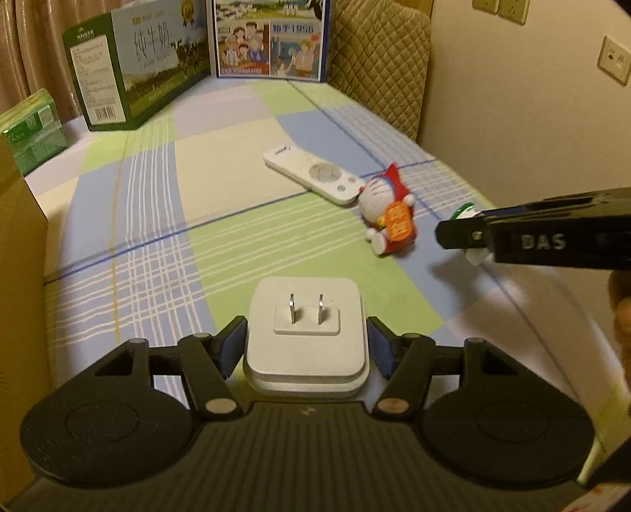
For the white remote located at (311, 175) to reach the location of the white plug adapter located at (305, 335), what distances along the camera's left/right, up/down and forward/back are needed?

left 0.4cm, then down 11.0cm, then back 15.0cm

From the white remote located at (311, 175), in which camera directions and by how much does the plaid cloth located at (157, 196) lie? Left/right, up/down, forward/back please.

left 15.9cm, then down 1.7cm, then back 0.4cm

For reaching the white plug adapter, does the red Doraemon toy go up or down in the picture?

down

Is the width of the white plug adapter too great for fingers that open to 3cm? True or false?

true

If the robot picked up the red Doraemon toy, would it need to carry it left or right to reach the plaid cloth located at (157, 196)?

left

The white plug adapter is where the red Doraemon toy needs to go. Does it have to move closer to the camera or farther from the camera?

closer

